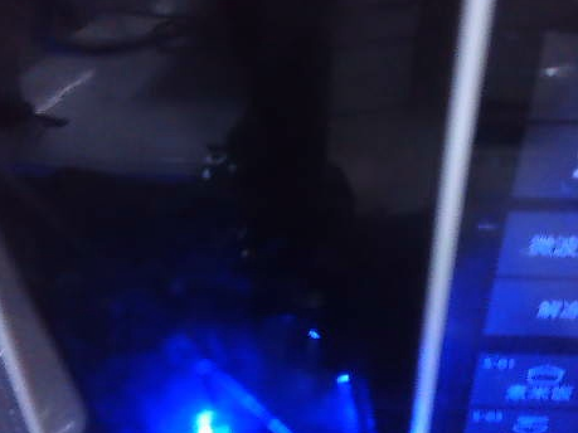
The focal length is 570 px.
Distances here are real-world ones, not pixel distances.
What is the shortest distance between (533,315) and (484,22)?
5.9 cm

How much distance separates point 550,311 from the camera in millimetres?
109

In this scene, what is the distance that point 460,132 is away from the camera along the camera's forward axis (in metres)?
0.091

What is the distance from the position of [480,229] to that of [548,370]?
0.131ft

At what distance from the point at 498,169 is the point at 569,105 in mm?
15

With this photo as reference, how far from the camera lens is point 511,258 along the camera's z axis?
0.104m

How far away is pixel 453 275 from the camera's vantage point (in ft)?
0.349

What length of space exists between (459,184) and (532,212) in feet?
0.046

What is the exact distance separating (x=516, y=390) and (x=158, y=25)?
0.101 metres

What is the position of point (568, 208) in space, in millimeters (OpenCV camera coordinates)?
(48, -1, 96)

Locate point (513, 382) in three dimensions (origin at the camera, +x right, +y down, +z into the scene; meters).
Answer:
(0.047, 0.035, 0.120)

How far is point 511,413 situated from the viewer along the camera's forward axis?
0.405 ft

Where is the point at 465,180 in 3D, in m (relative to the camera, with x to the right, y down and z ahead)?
(0.030, -0.006, 0.095)

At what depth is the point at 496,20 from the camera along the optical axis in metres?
0.081

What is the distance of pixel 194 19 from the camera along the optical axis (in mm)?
89

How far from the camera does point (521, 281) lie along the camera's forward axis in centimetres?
10.6

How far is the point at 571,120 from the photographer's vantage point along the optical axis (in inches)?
3.46
